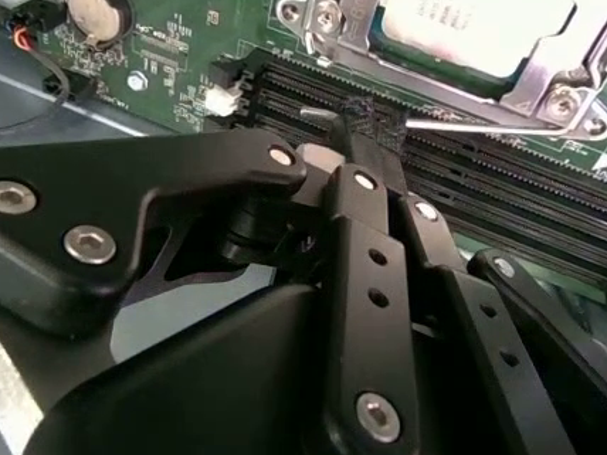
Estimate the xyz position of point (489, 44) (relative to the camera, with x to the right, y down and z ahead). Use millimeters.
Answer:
(49, -48, 143)

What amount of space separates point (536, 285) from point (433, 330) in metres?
0.036

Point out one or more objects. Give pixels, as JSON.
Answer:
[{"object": "thin wire locking lever", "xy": [502, 126]}]

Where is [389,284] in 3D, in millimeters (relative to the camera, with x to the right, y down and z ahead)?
(13, 9, 88)

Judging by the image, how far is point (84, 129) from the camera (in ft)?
0.682

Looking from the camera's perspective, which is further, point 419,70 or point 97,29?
point 97,29

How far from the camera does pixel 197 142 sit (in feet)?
0.337

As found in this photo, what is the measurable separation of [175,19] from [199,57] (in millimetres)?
15

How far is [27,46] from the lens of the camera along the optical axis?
184 mm

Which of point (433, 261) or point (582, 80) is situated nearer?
point (433, 261)

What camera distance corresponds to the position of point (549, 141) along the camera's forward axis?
0.163m

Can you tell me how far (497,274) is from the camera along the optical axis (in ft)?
0.380

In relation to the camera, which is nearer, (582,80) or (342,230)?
(342,230)

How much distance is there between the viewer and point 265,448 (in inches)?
2.49

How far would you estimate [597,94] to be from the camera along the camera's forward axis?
0.488ft

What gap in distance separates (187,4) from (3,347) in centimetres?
13.9

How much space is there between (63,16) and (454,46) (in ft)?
0.450

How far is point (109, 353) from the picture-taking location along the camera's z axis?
7.3cm
